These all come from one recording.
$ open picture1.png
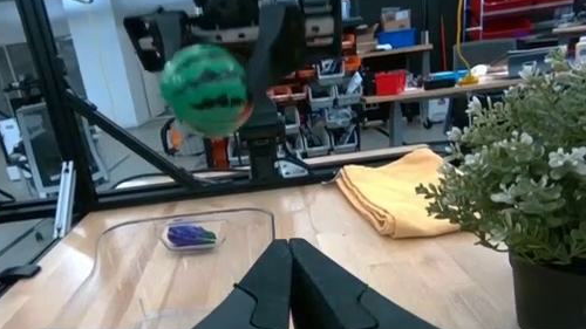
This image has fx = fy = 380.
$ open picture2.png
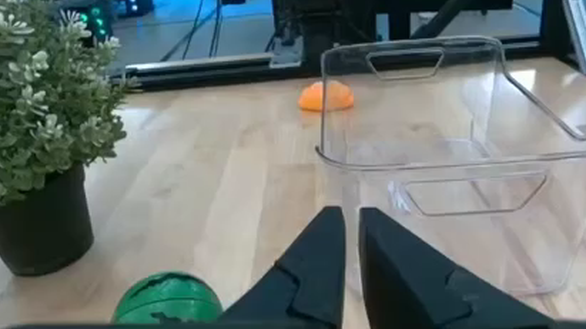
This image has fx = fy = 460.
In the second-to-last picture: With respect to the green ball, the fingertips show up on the right side of the frame.
